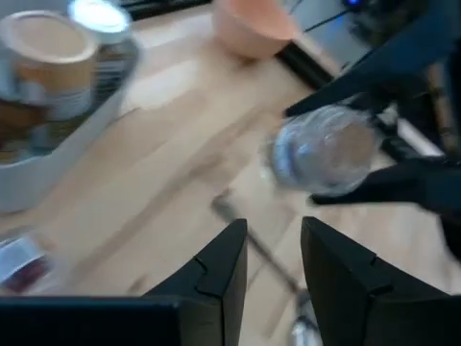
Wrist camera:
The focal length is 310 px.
**Which thirds line could the tan-lidded jar seen at [50, 44] reach without crossing the centre of the frame: left or right?**
left

**Using the usual image convention with the origin at the top-left corner, which has a greater row index: the tan-lidded jar seen at [50, 44] or the small barcoded jar seen at [20, 267]?**
the small barcoded jar

